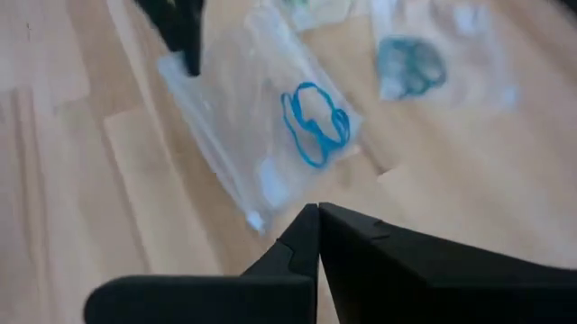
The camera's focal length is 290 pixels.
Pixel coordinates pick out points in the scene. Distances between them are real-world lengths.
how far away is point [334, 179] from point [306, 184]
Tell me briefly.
The 3D distance between point [306, 184] and point [334, 179] comes to 2.8cm.

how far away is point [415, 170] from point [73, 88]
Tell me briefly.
The 3D distance between point [73, 88] and point [415, 170] comes to 36.6cm.

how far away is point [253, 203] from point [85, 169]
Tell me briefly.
The 3D distance between point [85, 169] and point [253, 203] comes to 16.4cm.

